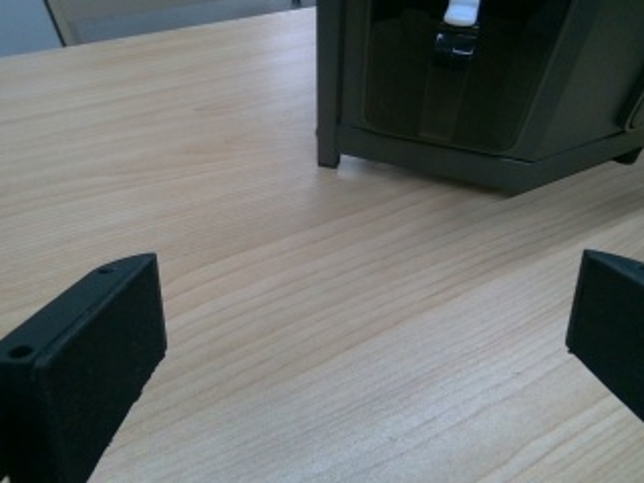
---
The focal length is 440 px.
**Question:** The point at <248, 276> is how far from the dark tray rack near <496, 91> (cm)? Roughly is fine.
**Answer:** 21

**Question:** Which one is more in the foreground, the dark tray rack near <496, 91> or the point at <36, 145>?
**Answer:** dark tray rack near <496, 91>

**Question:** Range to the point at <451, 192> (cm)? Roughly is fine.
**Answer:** 35

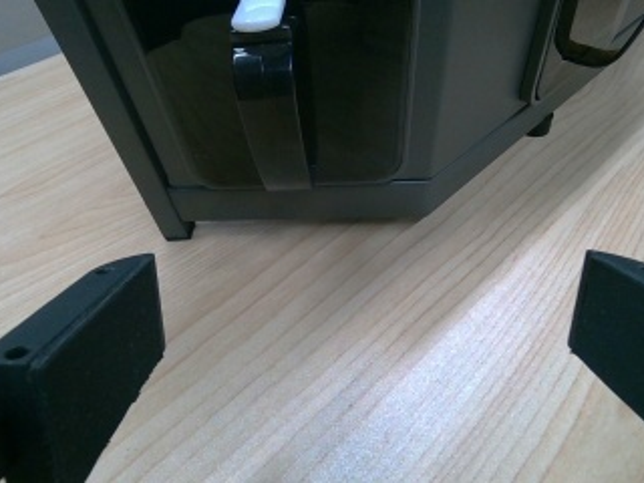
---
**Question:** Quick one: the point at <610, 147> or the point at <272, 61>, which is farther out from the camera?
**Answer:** point at <610, 147>

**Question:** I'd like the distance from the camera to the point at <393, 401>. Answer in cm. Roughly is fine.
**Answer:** 14

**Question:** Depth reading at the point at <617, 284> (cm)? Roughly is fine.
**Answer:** 8

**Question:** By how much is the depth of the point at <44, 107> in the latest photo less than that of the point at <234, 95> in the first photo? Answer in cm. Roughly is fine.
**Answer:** 13

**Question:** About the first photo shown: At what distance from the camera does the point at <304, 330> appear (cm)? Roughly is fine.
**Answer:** 25

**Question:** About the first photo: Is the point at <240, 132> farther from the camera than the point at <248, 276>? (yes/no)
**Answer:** Yes.

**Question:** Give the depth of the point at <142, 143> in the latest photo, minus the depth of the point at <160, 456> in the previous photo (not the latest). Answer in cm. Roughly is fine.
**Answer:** -4

